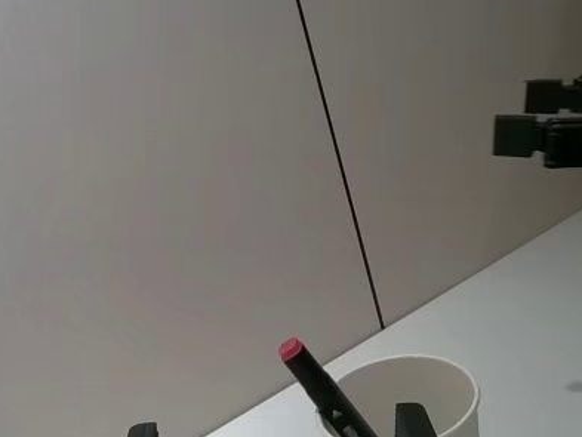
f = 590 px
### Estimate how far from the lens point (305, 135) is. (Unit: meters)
Approximately 0.557 meters.

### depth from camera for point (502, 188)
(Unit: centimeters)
Estimated at 70.2 centimeters.

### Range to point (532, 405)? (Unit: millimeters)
449 millimeters.

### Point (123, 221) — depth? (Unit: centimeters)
47.2 centimeters or so.

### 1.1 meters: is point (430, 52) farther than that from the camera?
No

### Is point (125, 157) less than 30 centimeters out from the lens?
No

